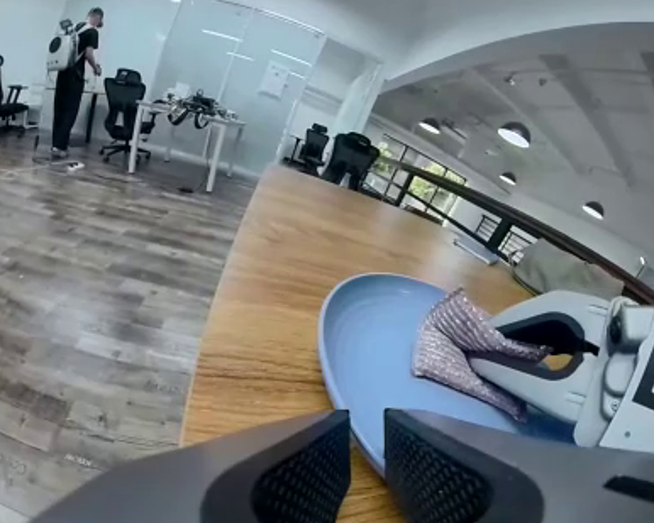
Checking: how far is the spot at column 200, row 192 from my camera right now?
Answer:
Estimated at 263 cm.
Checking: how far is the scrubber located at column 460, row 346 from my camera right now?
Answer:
Estimated at 19 cm.
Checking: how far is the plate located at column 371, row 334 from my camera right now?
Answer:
Estimated at 19 cm.
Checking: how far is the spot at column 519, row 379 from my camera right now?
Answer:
Estimated at 14 cm.
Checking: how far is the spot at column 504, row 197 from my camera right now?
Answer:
Estimated at 568 cm.
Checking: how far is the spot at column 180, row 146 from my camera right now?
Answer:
Estimated at 355 cm.
